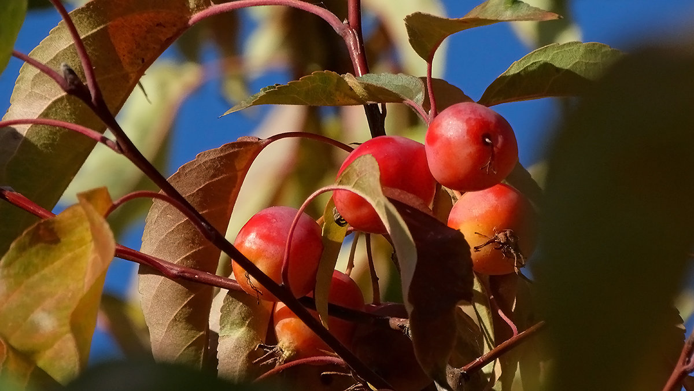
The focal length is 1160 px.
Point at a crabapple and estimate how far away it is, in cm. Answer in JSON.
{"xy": [392, 180], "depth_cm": 23.1}
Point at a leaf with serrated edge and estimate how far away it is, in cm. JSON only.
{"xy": [191, 249], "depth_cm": 27.3}
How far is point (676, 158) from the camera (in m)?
0.149
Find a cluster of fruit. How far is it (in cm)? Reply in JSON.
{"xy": [405, 176], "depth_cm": 23.4}
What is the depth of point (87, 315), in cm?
20.5
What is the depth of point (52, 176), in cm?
26.8
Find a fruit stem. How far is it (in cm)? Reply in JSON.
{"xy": [302, 362], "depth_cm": 24.6}
